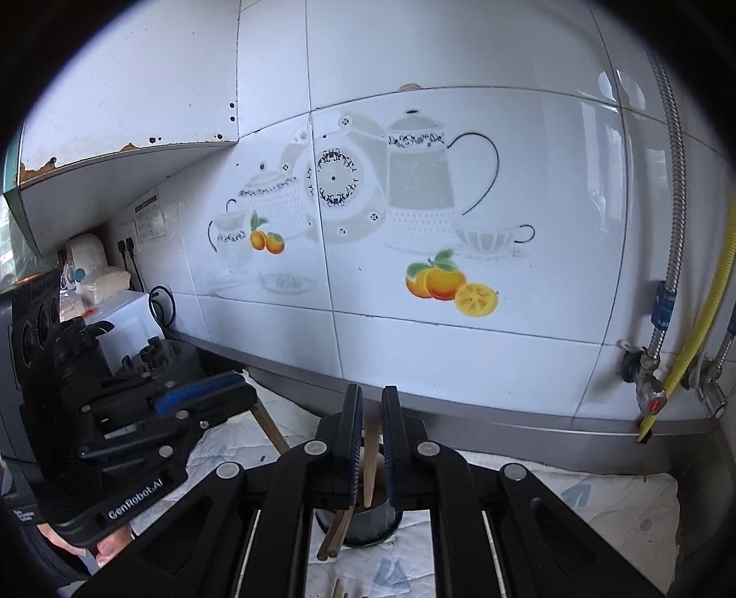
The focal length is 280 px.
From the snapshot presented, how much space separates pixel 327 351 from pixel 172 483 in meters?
0.315

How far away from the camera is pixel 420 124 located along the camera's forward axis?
222mm

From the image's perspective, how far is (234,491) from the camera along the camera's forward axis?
5.7 cm

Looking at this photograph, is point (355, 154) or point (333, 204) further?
point (333, 204)

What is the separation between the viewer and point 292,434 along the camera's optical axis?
1.461 feet

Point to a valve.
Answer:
(649, 368)

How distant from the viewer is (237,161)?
0.319m

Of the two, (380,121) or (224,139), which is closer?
(380,121)

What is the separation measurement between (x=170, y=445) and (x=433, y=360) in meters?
0.290

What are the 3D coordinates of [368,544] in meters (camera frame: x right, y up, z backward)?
(-0.002, -0.273, -0.260)

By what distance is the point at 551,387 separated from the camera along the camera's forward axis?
0.278 meters

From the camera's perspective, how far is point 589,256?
8.12 inches

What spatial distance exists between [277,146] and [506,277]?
30.3 cm

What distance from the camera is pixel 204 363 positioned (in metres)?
0.513

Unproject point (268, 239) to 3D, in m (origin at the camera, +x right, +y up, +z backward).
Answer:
(-0.137, 0.106, -0.355)

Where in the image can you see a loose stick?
(336, 589)

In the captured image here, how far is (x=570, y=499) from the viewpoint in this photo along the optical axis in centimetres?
24.4

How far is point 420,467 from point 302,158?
324mm

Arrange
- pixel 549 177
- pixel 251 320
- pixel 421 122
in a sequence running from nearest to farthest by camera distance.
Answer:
pixel 549 177
pixel 421 122
pixel 251 320

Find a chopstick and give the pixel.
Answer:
[370, 453]
